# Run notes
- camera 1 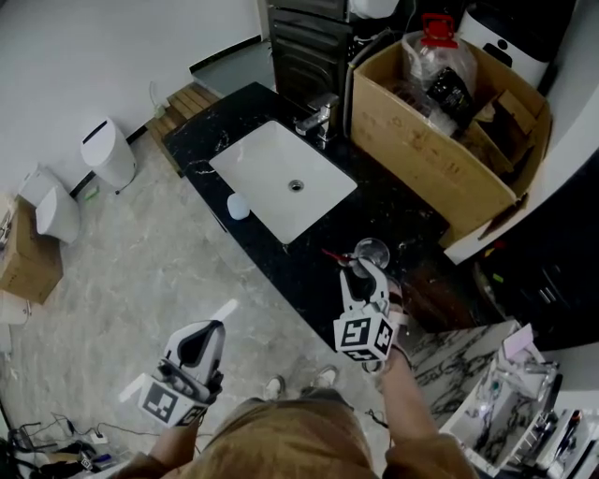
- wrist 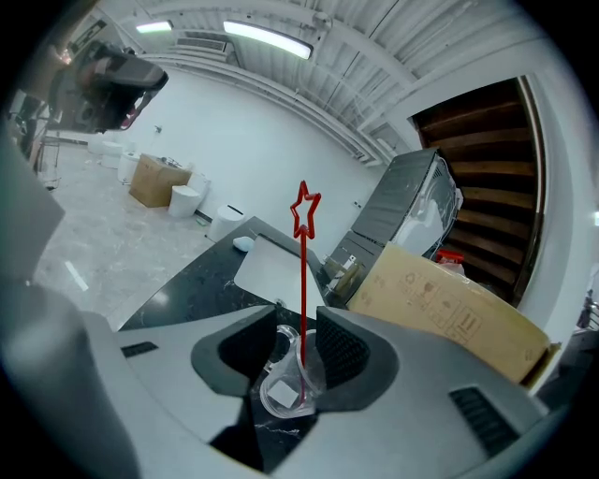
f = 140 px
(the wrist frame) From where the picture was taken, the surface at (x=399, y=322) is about 1 ft away.
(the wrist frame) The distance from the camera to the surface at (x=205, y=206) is 8 ft.
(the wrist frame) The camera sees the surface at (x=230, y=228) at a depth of 7 ft.
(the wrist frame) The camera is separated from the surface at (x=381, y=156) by 7 ft.
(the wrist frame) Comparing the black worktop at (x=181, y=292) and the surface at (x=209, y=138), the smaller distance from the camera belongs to the black worktop at (x=181, y=292).
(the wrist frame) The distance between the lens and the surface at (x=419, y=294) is 1 ft.
